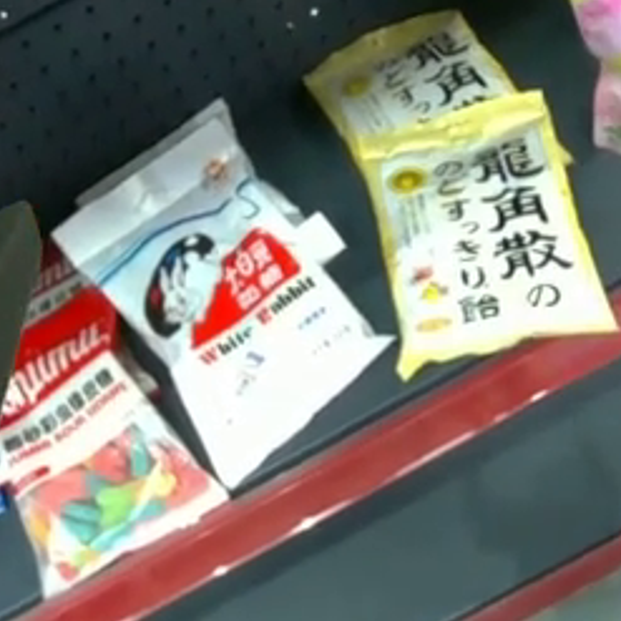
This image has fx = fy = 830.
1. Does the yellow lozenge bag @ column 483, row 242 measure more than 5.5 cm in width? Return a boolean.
true
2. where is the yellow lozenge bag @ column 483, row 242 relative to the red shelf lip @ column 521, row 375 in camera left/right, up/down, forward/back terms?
left 2.3 cm, then up 8.4 cm, then forward 0.5 cm
